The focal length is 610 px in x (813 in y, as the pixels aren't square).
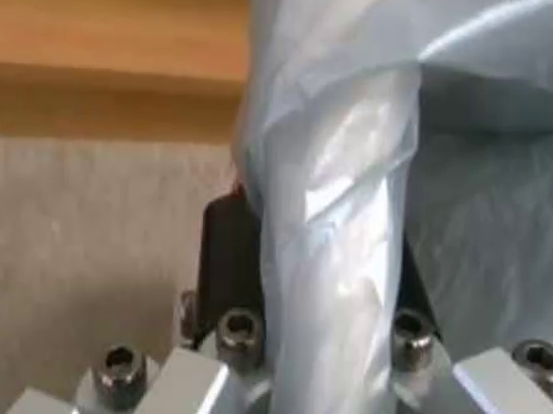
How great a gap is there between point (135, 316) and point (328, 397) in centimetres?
32.5

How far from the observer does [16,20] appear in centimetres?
39.1

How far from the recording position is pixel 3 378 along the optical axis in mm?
354

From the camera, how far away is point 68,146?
440 millimetres

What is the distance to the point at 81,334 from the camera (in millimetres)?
383

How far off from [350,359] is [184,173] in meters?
0.381

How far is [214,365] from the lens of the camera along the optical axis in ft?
0.303

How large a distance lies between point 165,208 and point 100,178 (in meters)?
0.050

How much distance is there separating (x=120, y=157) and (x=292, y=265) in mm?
374

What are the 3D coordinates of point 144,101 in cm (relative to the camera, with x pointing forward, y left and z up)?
(43.9, 9.7, 5.8)

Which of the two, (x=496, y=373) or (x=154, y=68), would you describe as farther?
(x=154, y=68)

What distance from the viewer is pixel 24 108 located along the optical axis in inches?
16.22

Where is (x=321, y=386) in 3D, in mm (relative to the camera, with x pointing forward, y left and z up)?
(96, -7, -21)

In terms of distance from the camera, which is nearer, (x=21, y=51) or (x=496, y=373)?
(x=496, y=373)

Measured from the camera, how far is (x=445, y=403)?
9.4 cm

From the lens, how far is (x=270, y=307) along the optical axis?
0.104 metres

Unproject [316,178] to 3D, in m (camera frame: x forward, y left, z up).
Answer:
(0.103, -0.006, 0.004)

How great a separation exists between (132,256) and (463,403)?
35.5 centimetres

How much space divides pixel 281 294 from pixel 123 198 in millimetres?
356

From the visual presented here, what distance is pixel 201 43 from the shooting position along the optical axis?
445 mm
